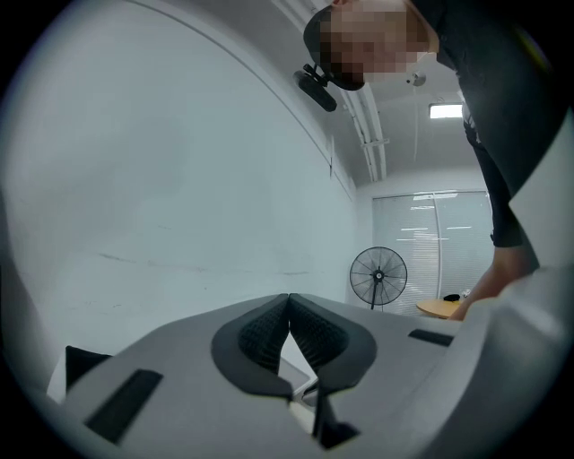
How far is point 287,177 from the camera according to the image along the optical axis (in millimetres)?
724

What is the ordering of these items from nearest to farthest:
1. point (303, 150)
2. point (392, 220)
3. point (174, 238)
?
1. point (174, 238)
2. point (303, 150)
3. point (392, 220)

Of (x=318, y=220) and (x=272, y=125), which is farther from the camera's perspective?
(x=318, y=220)

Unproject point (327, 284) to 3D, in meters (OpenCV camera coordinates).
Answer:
(0.389, 0.533, 1.215)

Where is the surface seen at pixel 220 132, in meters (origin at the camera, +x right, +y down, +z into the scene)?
(-0.250, -0.363, 0.411)

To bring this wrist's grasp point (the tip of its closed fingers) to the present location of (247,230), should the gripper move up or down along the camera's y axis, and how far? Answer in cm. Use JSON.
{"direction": "up", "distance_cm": 4.7}

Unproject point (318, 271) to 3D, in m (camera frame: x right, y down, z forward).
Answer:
(0.256, 0.341, 1.053)

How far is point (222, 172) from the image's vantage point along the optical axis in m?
0.440

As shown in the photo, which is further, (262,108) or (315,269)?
(315,269)

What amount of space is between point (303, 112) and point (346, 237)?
1.469 metres

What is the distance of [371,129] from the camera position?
123.3cm

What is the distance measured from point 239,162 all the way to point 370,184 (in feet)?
8.541

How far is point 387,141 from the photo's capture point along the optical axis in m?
1.319

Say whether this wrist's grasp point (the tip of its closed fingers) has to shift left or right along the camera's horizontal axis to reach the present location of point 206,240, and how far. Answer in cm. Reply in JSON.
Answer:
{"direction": "left", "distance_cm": 27.2}

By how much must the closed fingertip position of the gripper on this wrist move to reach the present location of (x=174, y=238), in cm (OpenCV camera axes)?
(-33.5, -2.5, 21.6)

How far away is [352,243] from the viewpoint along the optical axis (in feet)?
6.627

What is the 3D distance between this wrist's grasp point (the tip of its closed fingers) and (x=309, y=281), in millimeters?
907

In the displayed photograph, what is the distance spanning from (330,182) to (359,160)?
167.8 centimetres

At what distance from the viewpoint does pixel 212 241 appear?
0.419 m

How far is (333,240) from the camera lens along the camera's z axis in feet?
4.231

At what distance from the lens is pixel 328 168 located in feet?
3.978

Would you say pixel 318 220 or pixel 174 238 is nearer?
pixel 174 238

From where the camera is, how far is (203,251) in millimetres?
395

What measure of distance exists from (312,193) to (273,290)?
2.286 ft

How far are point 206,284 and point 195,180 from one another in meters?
0.343

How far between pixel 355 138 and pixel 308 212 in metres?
1.927

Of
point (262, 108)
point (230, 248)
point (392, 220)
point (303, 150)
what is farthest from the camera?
point (392, 220)
